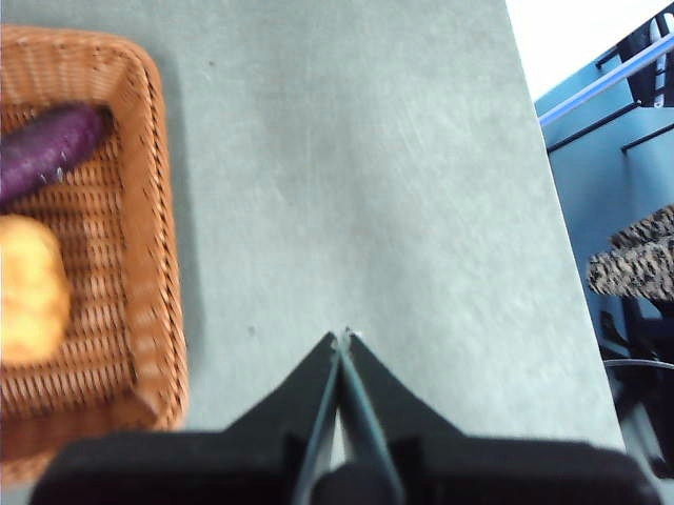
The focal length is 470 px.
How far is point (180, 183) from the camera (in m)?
0.410
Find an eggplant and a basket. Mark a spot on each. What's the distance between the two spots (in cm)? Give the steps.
Eggplant: at (47, 147), depth ≈ 32.6 cm
Basket: at (149, 317), depth ≈ 34.0 cm
Offset across the image ≈ 13.4 cm
Depth offset = 34.0 − 32.6 = 1.4 cm
Distance = √(offset across the image² + depth offset²) = √(13.4² + 1.4²) = 13.5 cm
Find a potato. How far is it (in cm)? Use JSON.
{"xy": [31, 300], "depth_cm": 29.1}
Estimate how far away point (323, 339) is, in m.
0.120
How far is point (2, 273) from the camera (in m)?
0.285
